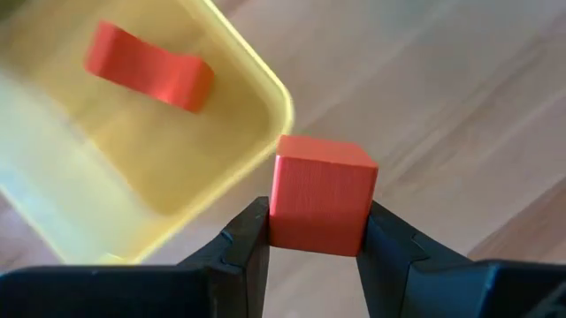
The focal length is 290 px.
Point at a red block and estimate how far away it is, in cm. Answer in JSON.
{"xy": [325, 177], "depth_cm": 8.3}
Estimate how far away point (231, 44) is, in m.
0.185
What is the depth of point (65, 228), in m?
0.194
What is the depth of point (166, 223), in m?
0.194
